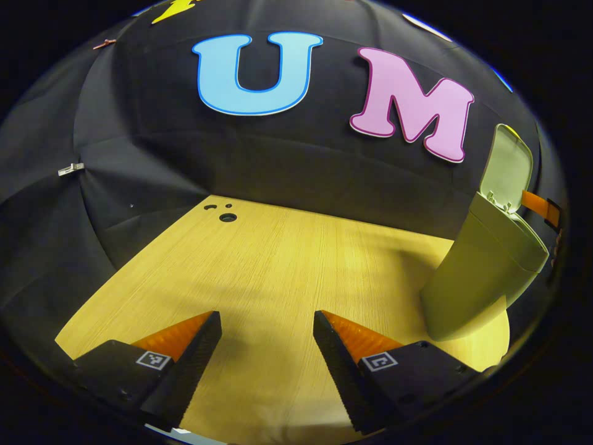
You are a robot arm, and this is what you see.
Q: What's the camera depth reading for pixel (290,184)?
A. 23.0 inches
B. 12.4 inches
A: A
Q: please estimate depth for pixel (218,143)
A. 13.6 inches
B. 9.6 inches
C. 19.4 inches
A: C
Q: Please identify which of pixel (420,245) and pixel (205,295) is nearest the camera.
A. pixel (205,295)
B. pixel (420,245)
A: A
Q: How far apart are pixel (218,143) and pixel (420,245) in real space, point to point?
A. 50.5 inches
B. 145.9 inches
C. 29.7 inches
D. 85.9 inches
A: C
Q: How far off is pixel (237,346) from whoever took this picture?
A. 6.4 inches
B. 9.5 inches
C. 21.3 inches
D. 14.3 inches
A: B
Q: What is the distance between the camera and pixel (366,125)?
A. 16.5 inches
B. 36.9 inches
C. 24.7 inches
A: A
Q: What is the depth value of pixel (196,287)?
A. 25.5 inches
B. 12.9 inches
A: B
